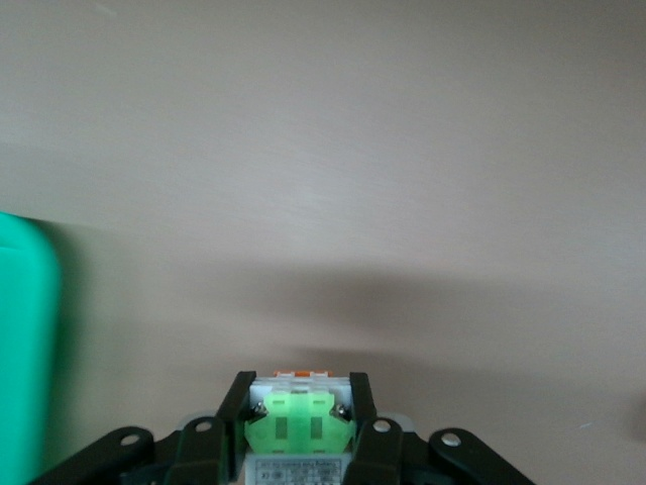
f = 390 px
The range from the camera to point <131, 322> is 25.1 cm.
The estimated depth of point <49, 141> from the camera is 24.4 cm.
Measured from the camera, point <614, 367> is 23.9 cm away.
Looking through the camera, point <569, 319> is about 23.8 cm away.
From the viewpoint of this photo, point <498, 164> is 23.4 cm away.
